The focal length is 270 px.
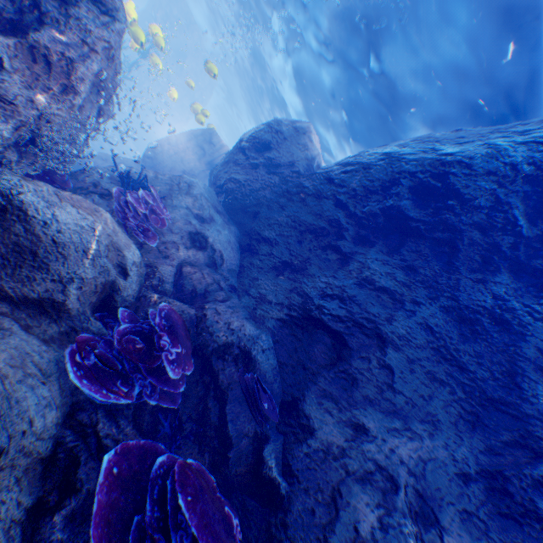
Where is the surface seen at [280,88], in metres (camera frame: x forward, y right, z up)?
(19.31, 0.63, 13.01)

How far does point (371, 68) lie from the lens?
10789 mm

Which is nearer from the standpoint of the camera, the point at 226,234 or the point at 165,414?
the point at 165,414

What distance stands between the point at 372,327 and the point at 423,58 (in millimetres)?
9213

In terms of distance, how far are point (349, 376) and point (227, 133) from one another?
54.4 metres

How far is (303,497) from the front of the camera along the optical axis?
328 centimetres

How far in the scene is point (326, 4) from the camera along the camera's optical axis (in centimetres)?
1101

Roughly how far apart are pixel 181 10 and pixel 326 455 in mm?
38862

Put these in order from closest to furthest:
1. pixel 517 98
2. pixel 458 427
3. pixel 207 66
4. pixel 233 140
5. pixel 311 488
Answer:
pixel 311 488 < pixel 458 427 < pixel 517 98 < pixel 207 66 < pixel 233 140

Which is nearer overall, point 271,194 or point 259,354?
point 259,354

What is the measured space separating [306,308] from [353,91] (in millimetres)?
12084

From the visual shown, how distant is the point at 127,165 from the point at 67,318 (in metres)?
9.69

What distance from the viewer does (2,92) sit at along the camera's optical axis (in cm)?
331

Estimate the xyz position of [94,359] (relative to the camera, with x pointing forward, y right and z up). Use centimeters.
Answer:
(315, -205, -102)

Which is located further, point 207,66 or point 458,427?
point 207,66

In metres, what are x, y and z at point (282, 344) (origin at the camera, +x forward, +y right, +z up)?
(4.96, 0.21, -1.34)

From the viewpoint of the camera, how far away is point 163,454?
3055 millimetres

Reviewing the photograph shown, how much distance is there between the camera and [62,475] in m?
2.49

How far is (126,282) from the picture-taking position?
12.8ft

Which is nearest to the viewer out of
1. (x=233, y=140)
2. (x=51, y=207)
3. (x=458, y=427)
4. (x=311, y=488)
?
(x=51, y=207)

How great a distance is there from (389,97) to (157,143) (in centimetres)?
962

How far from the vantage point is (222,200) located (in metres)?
7.79

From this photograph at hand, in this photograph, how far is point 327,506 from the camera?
3.15 metres
